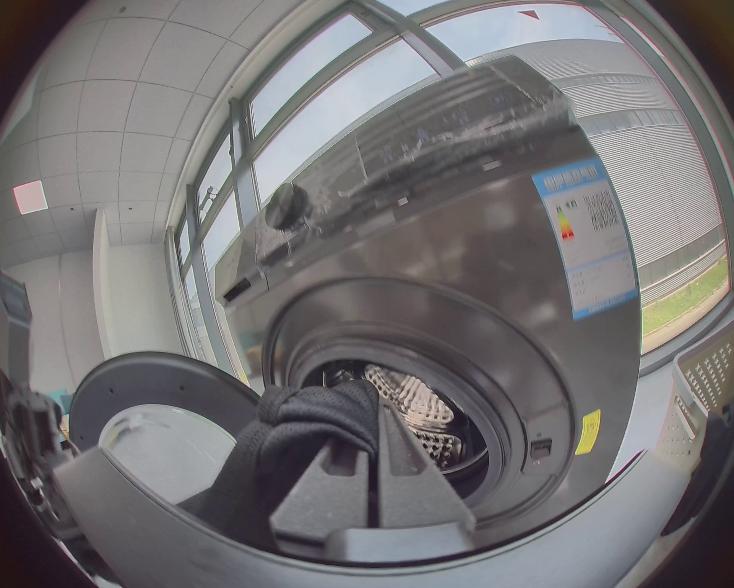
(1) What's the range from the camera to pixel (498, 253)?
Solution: About 0.13 m
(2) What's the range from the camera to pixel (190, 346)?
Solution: About 2.44 m
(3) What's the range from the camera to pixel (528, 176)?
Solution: About 0.10 m
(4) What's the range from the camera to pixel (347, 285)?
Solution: About 0.20 m
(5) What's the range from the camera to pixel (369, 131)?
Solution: About 0.16 m
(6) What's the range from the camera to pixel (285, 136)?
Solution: About 1.13 m
